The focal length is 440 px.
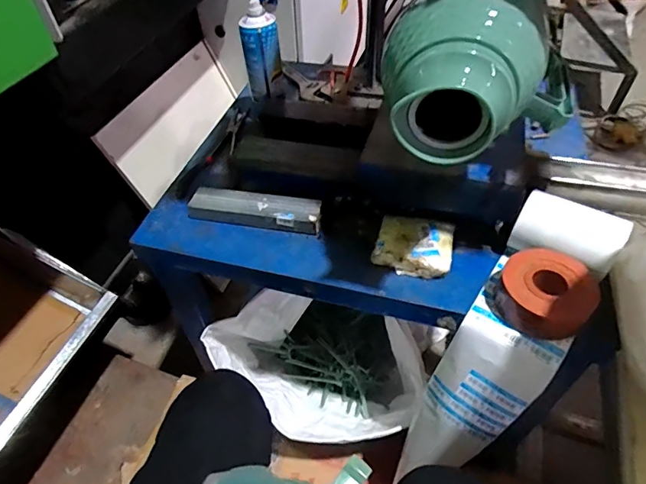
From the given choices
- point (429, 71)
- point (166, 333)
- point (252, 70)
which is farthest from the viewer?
point (166, 333)

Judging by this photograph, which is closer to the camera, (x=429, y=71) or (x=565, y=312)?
(x=429, y=71)

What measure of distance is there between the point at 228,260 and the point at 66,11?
2.162 feet

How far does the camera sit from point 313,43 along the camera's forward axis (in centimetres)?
143.2

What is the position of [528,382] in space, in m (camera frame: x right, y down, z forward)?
(0.238, 0.164, 0.531)

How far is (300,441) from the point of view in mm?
764

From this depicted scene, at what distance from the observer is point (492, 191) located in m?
0.556

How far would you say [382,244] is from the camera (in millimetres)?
594

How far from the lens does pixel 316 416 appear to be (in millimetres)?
850

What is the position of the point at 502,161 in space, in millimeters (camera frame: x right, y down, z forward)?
(224, -101, 570)

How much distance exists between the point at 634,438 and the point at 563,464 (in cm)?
55.1

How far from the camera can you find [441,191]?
0.629m

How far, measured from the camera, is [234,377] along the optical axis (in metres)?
0.552

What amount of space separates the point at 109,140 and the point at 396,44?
3.099 ft

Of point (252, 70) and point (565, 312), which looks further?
point (252, 70)

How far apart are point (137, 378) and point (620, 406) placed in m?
0.969

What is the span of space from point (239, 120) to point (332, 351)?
536mm

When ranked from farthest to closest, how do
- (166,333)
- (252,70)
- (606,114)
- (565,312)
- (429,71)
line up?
(606,114)
(166,333)
(252,70)
(565,312)
(429,71)

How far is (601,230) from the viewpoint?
545mm

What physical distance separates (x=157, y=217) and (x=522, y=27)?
537mm

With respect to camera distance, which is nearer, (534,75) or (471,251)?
(534,75)

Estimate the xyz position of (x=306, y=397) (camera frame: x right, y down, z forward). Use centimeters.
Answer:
(-3.7, 32.1, 90.7)

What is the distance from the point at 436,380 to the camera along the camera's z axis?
62.1 centimetres
